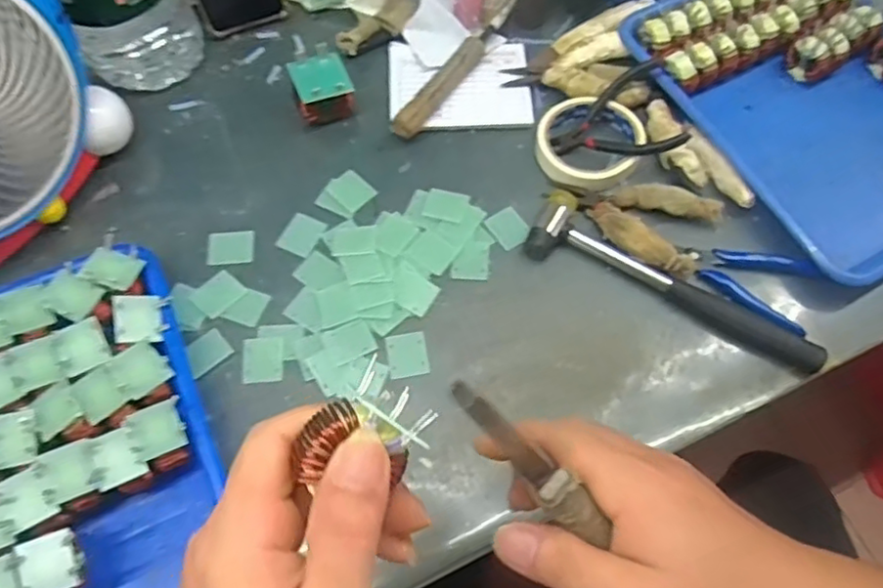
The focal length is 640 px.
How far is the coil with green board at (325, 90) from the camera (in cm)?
57.0
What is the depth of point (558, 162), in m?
0.559
